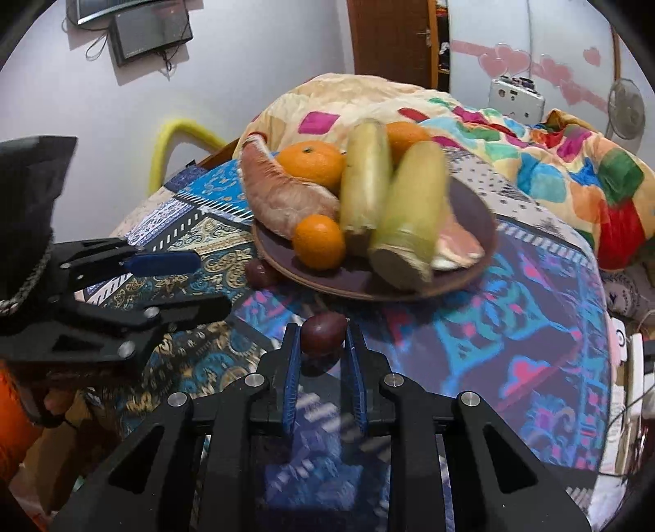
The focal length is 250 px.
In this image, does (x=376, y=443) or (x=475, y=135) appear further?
(x=475, y=135)

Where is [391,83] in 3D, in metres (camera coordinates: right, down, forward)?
(0.269, -0.702, 0.727)

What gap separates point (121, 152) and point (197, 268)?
1139 millimetres

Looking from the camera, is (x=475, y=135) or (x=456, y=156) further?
(x=475, y=135)

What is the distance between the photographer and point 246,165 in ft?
0.586

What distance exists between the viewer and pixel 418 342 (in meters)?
0.129

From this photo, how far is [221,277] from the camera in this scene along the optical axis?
0.183m

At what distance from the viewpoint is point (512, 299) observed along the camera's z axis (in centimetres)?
13.7

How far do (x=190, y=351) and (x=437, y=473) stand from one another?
0.147 m

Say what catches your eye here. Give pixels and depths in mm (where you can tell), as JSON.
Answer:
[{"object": "pink pomelo segment", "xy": [282, 197], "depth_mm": 170}, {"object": "brown plate", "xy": [328, 287], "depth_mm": 134}, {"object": "small dark red fruit", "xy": [321, 338], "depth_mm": 113}, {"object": "crumpled colourful blanket", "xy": [552, 143]}]

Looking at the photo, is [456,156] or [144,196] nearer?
[456,156]

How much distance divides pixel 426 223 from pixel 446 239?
0.035 meters

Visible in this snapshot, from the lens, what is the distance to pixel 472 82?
3.853 feet

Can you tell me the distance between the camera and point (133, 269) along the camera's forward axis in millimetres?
139

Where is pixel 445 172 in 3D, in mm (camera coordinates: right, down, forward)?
(82, -65, 142)

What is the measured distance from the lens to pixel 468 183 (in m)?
0.307

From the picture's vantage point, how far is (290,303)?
15.9 cm

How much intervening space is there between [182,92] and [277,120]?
0.822 metres
